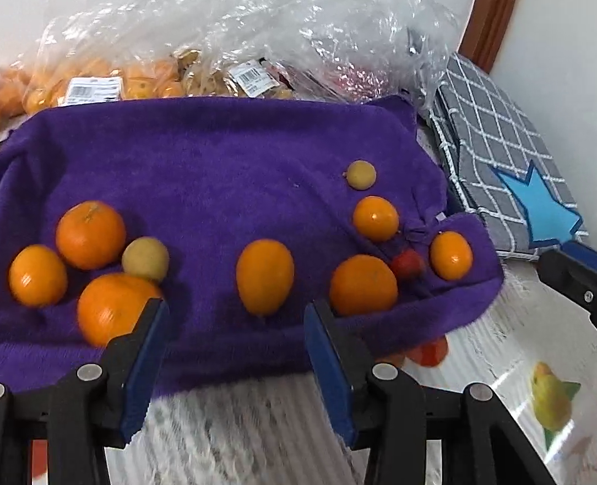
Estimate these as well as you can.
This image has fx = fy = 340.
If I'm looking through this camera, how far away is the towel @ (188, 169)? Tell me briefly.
About 9.7 in from the camera.
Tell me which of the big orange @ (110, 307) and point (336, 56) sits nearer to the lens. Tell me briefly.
The big orange @ (110, 307), by the look of it.
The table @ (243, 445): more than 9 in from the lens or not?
No.
